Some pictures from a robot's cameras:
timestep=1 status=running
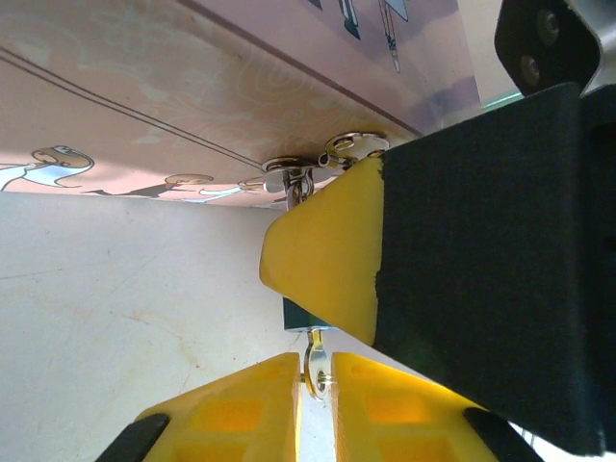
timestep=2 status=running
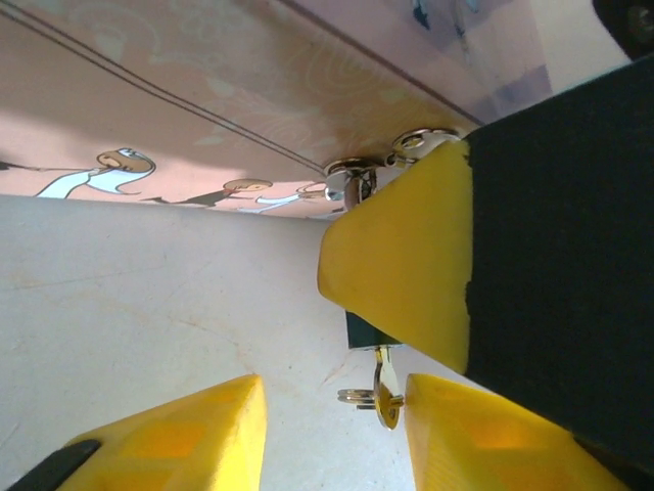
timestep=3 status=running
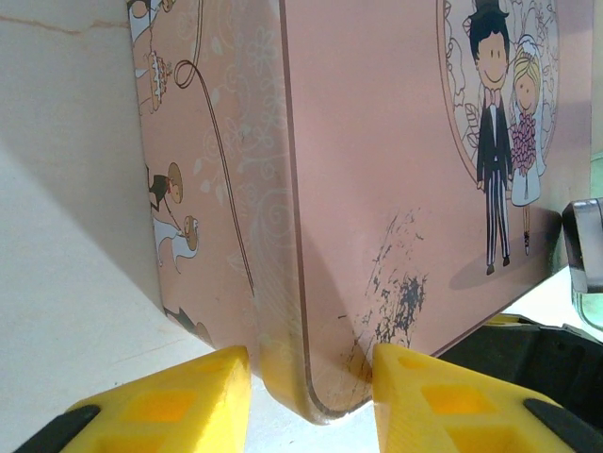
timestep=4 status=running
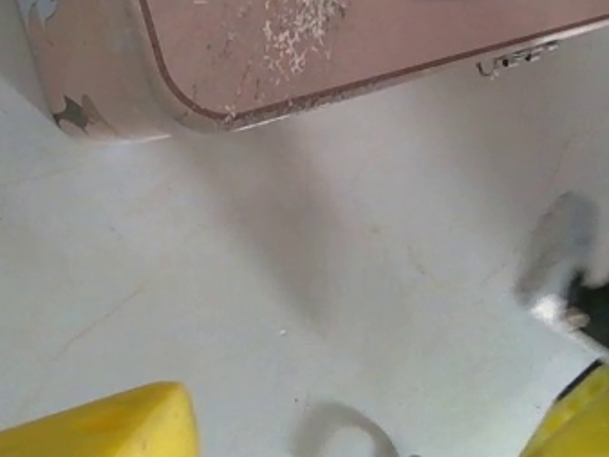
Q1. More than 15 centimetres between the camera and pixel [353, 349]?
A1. yes

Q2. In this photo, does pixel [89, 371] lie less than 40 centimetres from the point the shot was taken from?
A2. yes

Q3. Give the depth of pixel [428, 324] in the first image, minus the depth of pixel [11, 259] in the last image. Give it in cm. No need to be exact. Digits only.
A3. -14

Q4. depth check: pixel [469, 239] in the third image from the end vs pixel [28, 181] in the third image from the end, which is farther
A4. pixel [28, 181] in the third image from the end

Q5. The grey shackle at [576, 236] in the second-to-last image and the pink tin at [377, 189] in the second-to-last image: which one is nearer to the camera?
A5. pink tin

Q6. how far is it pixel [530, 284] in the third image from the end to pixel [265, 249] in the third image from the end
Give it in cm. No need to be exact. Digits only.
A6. 11

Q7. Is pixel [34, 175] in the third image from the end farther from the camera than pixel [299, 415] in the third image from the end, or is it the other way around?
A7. pixel [299, 415] in the third image from the end

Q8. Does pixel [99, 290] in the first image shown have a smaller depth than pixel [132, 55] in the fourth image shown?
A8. yes

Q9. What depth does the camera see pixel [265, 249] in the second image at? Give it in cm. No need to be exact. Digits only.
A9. 15

